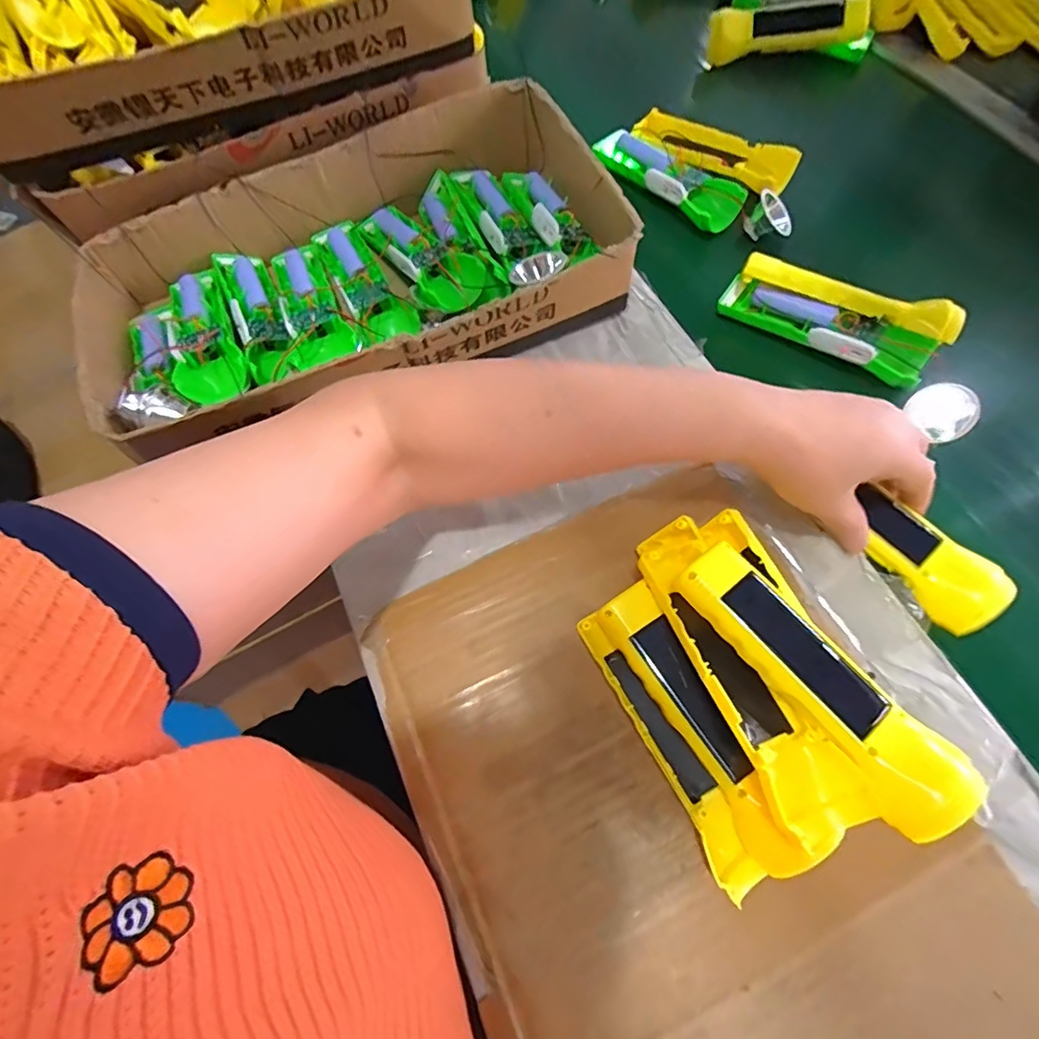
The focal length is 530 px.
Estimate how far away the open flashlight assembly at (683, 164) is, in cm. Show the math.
Edges: (591, 148), (778, 198)
Real span ≈ 18.9 cm
Span in pixels = √((778 − 591)² + (198 − 148)²) = 194 px
Distance = focal length × real span / span in pixels = 530 × 18.9 / 194 = 51.6 cm
